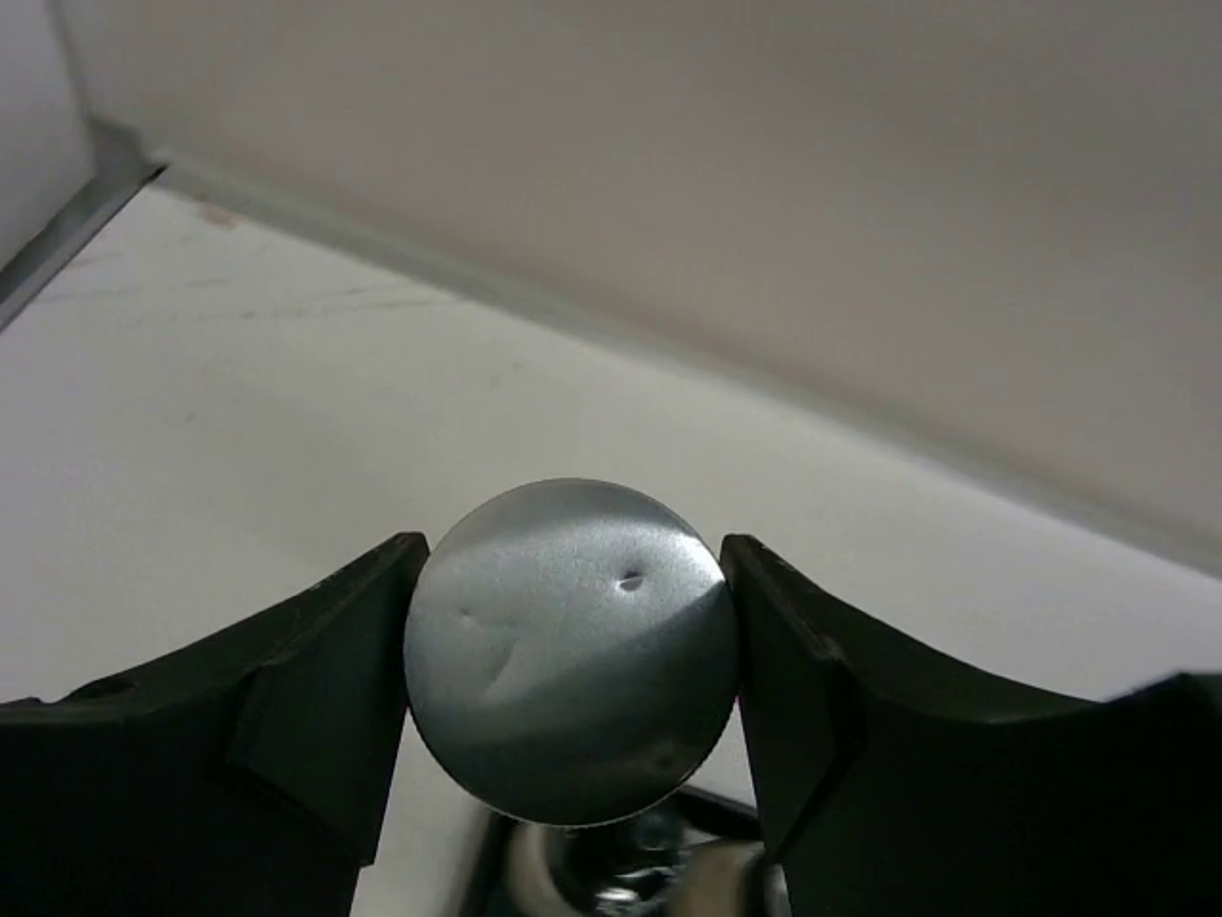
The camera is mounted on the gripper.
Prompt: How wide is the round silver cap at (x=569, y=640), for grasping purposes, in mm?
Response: That'd be about 57mm.

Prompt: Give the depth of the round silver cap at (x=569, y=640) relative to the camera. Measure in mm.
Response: That's 125mm.

